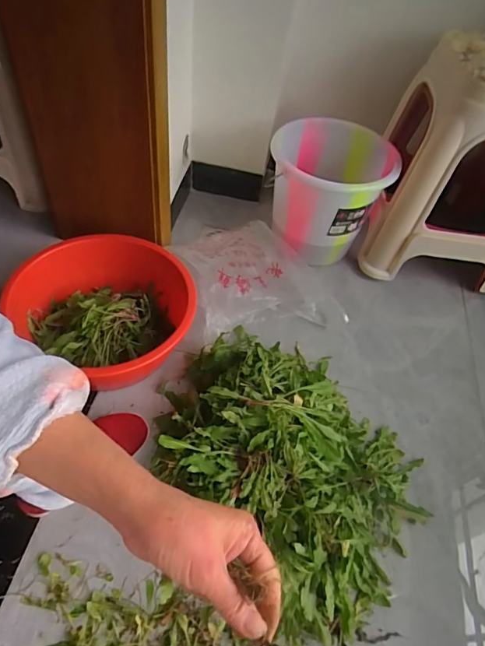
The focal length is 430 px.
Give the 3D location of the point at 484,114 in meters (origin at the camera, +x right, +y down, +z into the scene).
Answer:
(0.467, -0.401, 0.883)

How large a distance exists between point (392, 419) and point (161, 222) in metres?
0.69

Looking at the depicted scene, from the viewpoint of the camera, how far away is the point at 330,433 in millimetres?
774

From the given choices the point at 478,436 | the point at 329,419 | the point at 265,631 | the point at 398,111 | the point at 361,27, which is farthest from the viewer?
the point at 398,111

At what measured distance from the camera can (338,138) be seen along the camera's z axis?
1.09 m

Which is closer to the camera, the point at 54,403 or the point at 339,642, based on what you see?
the point at 54,403

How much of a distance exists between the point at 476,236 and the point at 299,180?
1.454ft

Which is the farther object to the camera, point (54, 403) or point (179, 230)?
point (179, 230)

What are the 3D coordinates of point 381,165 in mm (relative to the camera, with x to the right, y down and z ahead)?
(336, -378, 1089)

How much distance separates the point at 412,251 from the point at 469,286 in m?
0.21

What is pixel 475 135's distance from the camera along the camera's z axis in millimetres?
912

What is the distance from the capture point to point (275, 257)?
109.8 cm

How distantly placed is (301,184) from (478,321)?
0.58 meters

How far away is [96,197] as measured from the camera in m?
1.07

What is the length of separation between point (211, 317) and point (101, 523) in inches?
16.82

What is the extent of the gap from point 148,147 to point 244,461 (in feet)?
2.21

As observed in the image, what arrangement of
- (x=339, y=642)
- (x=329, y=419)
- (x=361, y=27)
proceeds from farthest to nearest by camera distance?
(x=361, y=27) → (x=329, y=419) → (x=339, y=642)

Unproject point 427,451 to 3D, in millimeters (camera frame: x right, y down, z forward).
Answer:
(361, 255, 850)

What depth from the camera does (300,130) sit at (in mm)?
1086

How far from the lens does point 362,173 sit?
1111 millimetres

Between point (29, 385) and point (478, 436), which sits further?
point (478, 436)

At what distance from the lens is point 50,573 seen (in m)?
0.65

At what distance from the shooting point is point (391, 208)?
1089 millimetres
